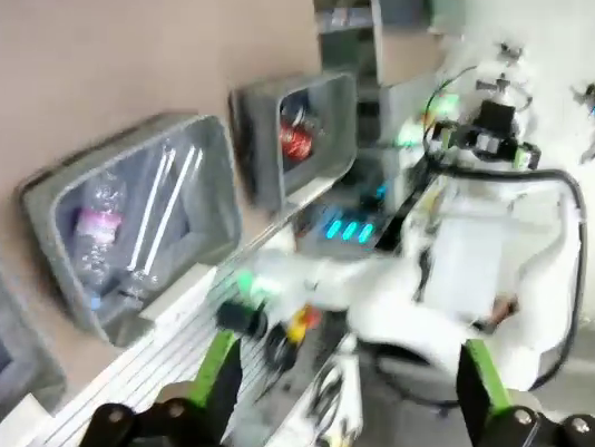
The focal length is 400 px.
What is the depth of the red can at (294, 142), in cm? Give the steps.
Real span ≈ 6.3 cm
Opposite edges: (289, 157), (299, 129)
Span in the image = √((299 - 289)² + (157 - 129)²) = 30 px
Depth = focal length · real span / span in the image = 400 · 6.3 / 30 = 84.0 cm
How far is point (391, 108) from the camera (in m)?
1.778
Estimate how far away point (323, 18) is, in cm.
168.7
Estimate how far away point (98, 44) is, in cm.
42.5
